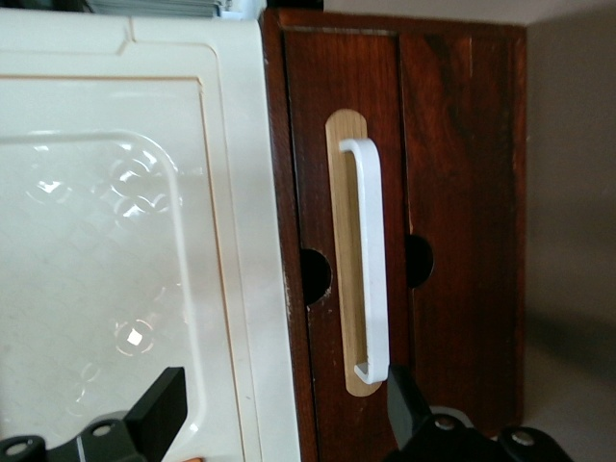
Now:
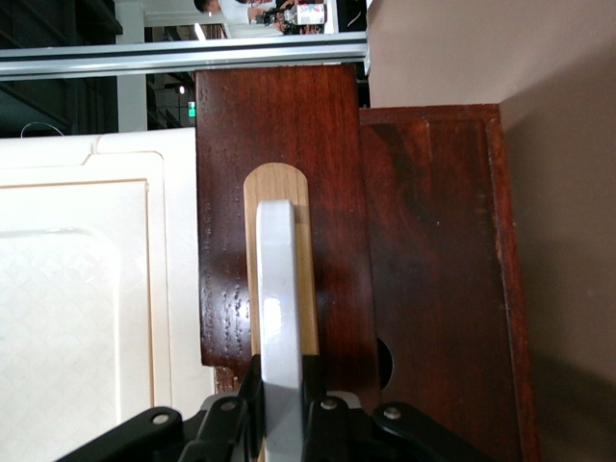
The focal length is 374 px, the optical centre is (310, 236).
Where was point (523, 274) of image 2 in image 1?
[529, 181]
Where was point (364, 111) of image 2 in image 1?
[417, 20]
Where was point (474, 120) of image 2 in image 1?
[506, 40]
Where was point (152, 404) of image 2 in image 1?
[223, 315]
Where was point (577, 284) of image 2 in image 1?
[590, 185]
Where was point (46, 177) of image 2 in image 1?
[72, 67]
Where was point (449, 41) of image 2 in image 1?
out of view
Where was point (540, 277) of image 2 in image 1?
[549, 182]
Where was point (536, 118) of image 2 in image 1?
[569, 43]
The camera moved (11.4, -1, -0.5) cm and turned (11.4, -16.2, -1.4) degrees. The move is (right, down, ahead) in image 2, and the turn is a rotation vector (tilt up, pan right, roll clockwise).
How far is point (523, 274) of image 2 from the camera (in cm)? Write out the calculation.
Match in image 1: (529, 181)
Lens distortion: small
Corrected for the turn = (529, 181) rotated by (-11.4, 16.2, 1.4) degrees = (702, 260)
Disparity in x = 702 - 523 = 179 px
Pixels from centre = 702 - 310 = 392 px
Depth = (focal length × move right - pixels from centre × move ahead) / disparity = (374 × 11.4 - 392 × (-0.5)) / 179 = (4263.6 - (-196)) / 179 = 4459.6 / 179 = 24.9 cm
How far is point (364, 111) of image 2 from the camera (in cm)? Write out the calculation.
Match in image 1: (417, 20)
Lens distortion: small
Corrected for the turn = (417, 20) rotated by (-11.4, 16.2, 1.4) degrees = (533, 94)
Disparity in x = 533 - 364 = 169 px
Pixels from centre = 533 - 310 = 223 px
Depth = (focal length × move right - pixels from centre × move ahead) / disparity = (374 × 11.4 - 223 × (-0.5)) / 169 = (4263.6 - (-111.5)) / 169 = 4375.1 / 169 = 25.9 cm
